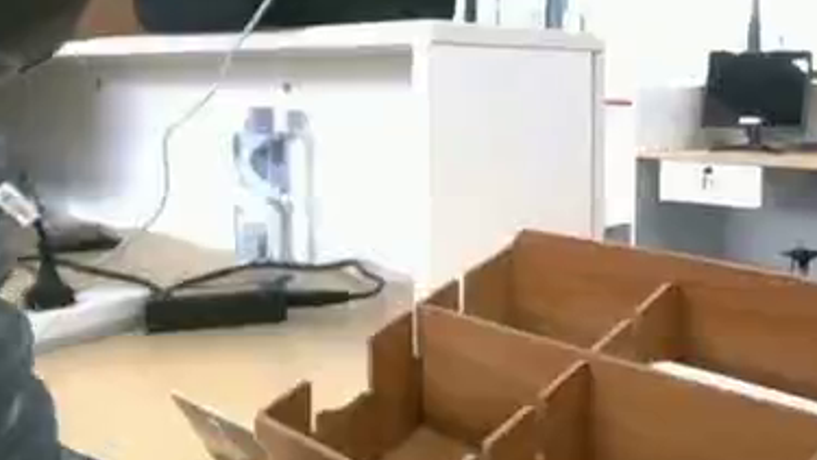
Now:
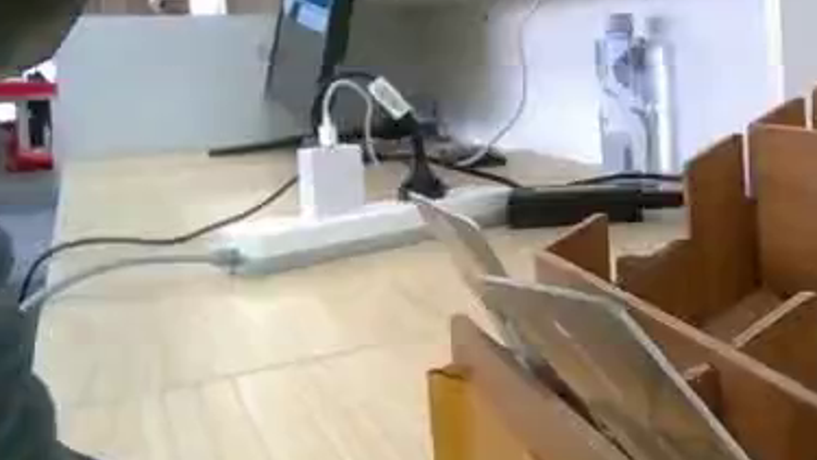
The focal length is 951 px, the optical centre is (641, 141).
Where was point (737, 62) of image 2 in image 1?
[372, 159]
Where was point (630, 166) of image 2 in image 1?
[264, 254]
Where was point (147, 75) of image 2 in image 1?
out of view
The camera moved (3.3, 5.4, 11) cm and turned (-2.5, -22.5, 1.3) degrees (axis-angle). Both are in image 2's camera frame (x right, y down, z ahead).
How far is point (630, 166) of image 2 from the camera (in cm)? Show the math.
In image 1: (264, 254)
Lens distortion: small
Corrected for the turn = (264, 254) rotated by (2.5, 22.5, -1.3) degrees = (658, 209)
Disparity in y = 209 − 166 = 43 px
Pixels from centre = 209 − 141 = 68 px
Depth = (focal length × move down − pixels from centre × move ahead) ÷ disparity = (951 × 5.4 − 68 × 11) ÷ 43 = (5135.4 − 748) ÷ 43 = 4387.4 ÷ 43 = 102.0 cm
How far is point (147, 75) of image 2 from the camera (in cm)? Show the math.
In image 1: out of view, so can't triangulate
Depth ≈ 165.1 cm
